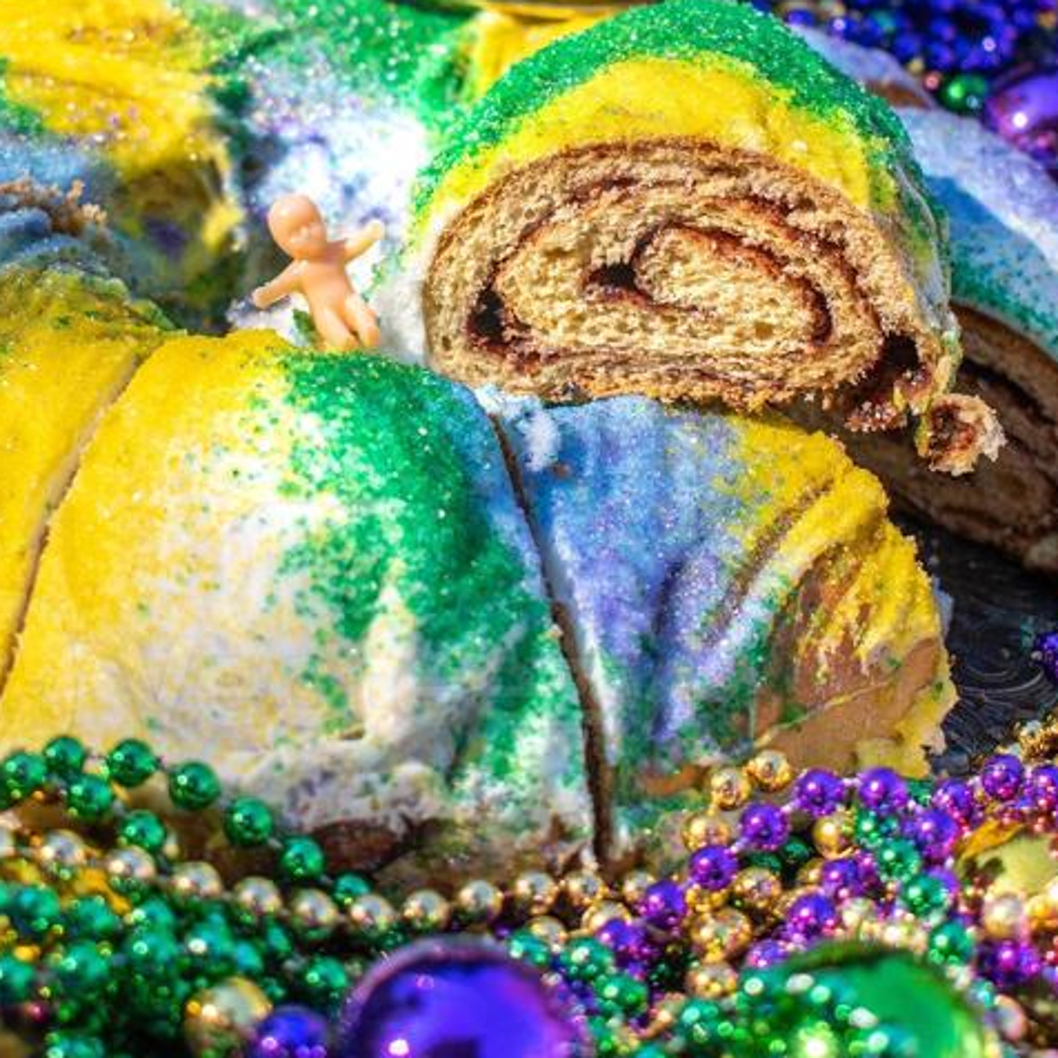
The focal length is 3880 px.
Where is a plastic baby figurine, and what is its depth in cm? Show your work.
Position in the image: (321, 272)
Edges: (285, 196), (358, 347)
Size in the image = √((358 - 285)² + (347 - 196)²) = 168 px
Real size ≈ 3.0 cm
Distance = focal length · real size / size in the image = 3880 · 3.0 / 168 = 69.3 cm
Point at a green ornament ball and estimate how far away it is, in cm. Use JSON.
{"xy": [874, 1005], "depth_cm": 58.3}
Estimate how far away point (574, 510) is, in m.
0.636
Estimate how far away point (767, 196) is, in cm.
65.1
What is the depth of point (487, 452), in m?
0.639
